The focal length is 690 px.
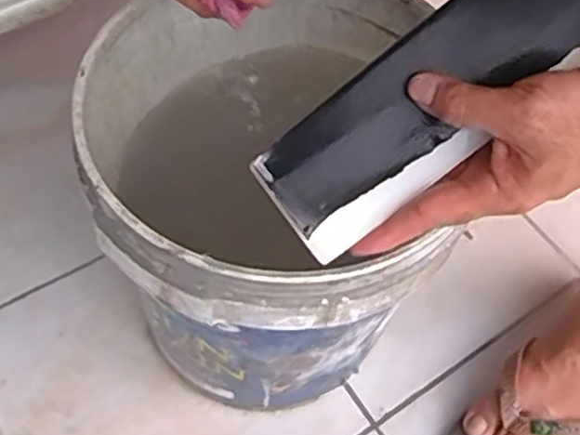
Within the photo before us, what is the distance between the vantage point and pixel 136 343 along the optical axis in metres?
0.75

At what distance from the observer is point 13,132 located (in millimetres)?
879

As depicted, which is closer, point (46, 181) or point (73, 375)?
point (73, 375)

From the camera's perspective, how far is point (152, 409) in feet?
2.36

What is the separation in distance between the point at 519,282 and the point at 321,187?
1.597 feet

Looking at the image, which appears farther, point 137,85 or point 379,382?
point 379,382

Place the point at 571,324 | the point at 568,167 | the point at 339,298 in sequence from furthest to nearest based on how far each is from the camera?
the point at 571,324, the point at 339,298, the point at 568,167

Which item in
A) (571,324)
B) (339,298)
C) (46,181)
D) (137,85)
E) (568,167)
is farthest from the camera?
(46,181)

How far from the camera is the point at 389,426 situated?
72.3 centimetres

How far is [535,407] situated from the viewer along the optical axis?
2.273ft

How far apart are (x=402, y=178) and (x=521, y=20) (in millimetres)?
114

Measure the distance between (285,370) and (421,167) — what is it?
260mm

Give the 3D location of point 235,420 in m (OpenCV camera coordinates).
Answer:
(-0.054, 0.196, 0.718)

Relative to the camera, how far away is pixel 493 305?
0.80 metres

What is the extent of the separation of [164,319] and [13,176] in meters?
0.38

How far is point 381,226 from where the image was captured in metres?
0.41

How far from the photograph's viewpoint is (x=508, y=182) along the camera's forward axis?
377 mm

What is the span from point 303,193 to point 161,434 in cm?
40.5

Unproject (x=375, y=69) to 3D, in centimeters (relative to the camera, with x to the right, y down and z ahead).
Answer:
(5.0, -8.6, 39.1)

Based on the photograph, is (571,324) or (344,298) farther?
(571,324)

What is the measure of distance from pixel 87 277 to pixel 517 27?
556 mm

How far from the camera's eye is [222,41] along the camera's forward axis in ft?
2.11

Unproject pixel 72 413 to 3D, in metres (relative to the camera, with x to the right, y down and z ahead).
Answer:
(-0.214, 0.188, 0.708)
